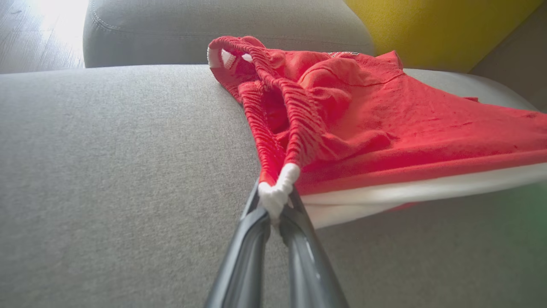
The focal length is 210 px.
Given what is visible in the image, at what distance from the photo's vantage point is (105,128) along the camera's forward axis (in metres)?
0.149

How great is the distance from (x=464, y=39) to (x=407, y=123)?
0.399 meters

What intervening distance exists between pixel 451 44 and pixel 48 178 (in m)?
0.633

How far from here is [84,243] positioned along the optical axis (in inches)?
4.19

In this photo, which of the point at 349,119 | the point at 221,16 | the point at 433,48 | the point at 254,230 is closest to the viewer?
the point at 254,230

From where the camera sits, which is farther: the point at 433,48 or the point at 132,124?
the point at 433,48

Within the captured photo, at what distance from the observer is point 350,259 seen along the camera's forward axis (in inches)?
4.95

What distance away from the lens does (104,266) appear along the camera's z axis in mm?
102

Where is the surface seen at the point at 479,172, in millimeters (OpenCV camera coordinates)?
(147, 17, 142)

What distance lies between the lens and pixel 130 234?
113 mm

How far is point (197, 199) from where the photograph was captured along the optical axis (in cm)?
13.0

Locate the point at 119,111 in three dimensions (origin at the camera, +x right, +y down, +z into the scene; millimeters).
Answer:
(-118, -28, 161)

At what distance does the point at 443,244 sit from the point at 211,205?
162mm

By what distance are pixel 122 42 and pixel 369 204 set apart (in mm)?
386

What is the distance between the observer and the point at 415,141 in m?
0.175

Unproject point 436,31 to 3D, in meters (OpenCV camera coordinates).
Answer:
(0.331, -0.235, 0.405)

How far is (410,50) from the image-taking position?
0.453 metres

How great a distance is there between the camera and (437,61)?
1.481 feet

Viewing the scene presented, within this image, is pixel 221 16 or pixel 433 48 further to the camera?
pixel 433 48

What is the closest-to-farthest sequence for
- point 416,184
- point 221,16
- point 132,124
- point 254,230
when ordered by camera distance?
point 254,230, point 416,184, point 132,124, point 221,16

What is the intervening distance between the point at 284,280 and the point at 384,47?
54.5cm

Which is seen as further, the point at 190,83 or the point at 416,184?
the point at 190,83

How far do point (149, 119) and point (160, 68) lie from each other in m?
0.069
